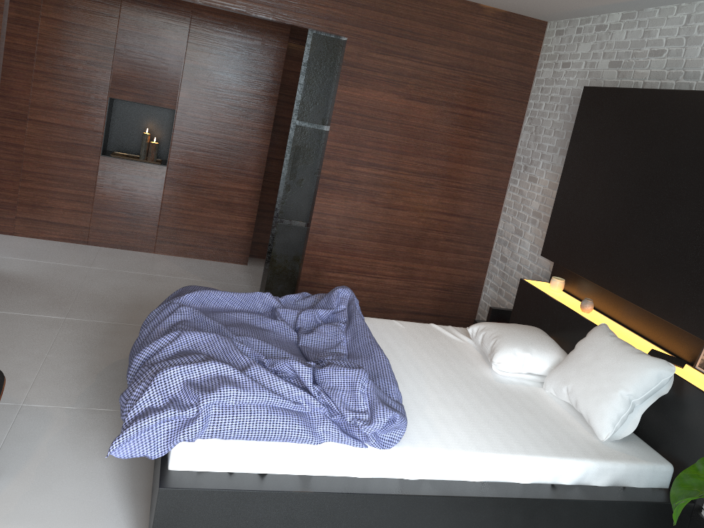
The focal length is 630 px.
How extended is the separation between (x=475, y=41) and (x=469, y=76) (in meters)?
0.26

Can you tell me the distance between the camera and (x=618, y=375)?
2.90 meters

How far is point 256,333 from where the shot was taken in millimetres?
2977

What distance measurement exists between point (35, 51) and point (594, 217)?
442 cm

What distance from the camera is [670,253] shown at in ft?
10.1

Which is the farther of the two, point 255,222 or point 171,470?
point 255,222

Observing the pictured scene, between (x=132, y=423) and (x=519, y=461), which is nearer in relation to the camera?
(x=132, y=423)

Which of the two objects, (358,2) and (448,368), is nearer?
(448,368)

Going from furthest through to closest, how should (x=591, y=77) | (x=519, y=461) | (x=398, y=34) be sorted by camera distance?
(x=398, y=34) → (x=591, y=77) → (x=519, y=461)

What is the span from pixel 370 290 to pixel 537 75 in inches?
82.5

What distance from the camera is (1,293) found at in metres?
4.14

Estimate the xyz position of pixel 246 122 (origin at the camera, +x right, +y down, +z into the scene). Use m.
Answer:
(-0.94, -1.26, 5.53)

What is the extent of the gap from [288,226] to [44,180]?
2224 millimetres

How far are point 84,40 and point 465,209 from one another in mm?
3391

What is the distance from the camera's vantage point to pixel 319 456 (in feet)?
7.63

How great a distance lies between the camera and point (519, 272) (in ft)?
15.4

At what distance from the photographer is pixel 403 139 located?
4658mm

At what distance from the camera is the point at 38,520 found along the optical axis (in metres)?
2.32

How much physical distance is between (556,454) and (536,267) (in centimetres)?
205

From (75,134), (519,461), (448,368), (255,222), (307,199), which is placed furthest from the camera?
(255,222)

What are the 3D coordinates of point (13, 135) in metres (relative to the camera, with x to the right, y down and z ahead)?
(-2.78, -1.05, 5.11)

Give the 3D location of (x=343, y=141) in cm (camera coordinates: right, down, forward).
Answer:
(-6, -90, 455)

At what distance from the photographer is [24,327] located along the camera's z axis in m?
3.75
